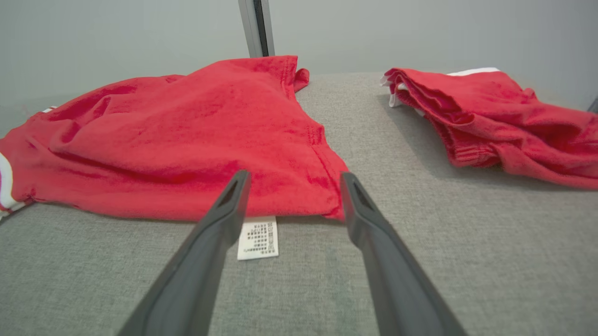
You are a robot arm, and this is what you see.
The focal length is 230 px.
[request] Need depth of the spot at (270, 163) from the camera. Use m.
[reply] around 0.177 m
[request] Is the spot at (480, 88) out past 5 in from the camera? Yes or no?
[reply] yes
